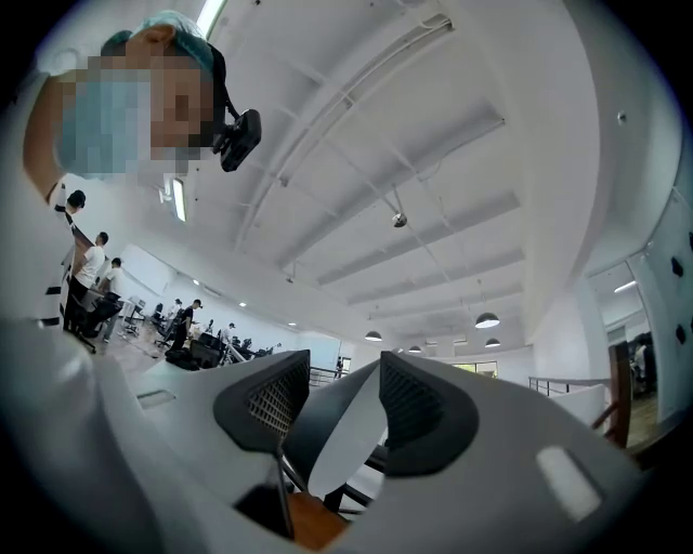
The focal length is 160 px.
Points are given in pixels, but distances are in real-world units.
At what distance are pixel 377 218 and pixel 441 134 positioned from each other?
188.0 cm

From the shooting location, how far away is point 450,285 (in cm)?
423.2

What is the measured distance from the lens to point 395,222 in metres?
2.15

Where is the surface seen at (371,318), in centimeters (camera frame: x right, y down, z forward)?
(117.4, 188.8, 648.3)

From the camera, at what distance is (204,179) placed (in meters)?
2.66

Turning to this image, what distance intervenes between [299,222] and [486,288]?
18.110 ft

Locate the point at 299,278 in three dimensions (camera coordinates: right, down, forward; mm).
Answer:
(-1486, 213, 5476)

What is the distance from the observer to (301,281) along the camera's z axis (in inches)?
218.94

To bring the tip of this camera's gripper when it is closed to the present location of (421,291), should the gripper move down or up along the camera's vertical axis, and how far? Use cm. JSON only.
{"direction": "down", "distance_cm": 54.8}

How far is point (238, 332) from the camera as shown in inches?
197.31

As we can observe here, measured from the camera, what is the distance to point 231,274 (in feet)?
15.29

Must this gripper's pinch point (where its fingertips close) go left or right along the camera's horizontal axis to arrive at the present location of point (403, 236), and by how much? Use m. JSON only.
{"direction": "right", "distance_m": 1.401}

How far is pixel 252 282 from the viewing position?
194.01 inches

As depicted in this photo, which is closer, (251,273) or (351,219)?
(351,219)

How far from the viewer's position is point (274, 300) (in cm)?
510.8

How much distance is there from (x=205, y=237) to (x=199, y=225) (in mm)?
483

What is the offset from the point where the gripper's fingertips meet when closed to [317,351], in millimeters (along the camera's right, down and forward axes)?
(-914, 2827, 5511)

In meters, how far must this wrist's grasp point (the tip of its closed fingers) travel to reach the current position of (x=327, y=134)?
2.70

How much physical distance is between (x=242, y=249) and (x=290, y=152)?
12.732 ft

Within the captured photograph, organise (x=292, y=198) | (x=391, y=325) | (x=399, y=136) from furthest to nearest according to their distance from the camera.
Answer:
(x=391, y=325)
(x=292, y=198)
(x=399, y=136)

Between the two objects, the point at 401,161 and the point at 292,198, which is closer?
the point at 401,161

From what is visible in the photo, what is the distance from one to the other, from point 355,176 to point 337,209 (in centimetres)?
83.5

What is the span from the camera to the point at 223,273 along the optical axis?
4.56m

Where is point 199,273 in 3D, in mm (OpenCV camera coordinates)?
(-4484, 28, 4185)

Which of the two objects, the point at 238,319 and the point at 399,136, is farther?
the point at 238,319

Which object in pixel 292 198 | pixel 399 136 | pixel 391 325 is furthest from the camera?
pixel 391 325

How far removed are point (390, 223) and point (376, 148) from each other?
158.2 centimetres
